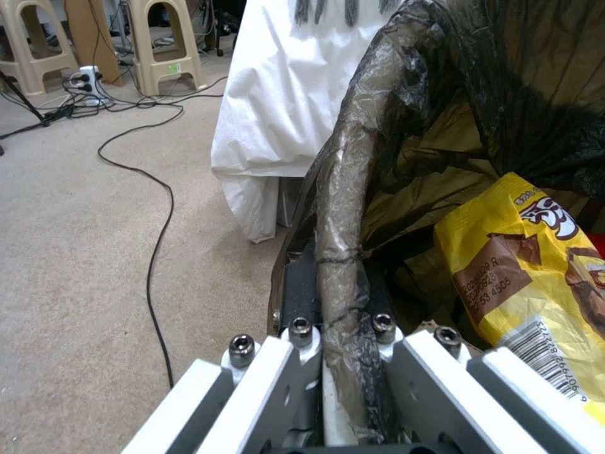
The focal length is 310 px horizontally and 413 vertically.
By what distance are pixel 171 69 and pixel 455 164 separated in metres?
1.77

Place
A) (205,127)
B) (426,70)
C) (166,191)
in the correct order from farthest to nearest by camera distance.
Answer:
1. (205,127)
2. (166,191)
3. (426,70)

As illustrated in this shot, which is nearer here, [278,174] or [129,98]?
[278,174]

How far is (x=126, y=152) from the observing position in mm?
1141

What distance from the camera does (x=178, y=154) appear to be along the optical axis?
3.717 feet

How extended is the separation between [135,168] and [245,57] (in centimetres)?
73.3

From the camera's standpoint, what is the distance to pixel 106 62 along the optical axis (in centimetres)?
180.6

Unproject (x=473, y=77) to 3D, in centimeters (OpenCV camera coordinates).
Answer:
(9.7, -6.3, 17.4)

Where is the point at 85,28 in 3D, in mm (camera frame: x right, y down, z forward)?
(-1240, -845, 1732)

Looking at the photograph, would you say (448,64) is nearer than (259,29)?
Yes

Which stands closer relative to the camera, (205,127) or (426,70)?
(426,70)

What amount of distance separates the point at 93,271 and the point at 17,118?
44.66 inches

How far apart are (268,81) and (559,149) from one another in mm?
407

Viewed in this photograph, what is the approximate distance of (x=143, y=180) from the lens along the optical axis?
3.235ft

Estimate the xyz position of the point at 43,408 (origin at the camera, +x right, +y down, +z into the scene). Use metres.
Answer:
(-0.413, 0.218, 0.482)

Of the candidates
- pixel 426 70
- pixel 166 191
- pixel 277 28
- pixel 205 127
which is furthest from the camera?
pixel 205 127

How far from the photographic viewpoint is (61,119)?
4.443 ft

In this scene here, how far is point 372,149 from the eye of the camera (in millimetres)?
131

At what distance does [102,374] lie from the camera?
517 mm

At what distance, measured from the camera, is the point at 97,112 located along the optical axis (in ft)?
4.70

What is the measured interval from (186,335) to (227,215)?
0.32 m

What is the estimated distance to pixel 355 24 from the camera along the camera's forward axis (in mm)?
461

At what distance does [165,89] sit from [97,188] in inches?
33.81
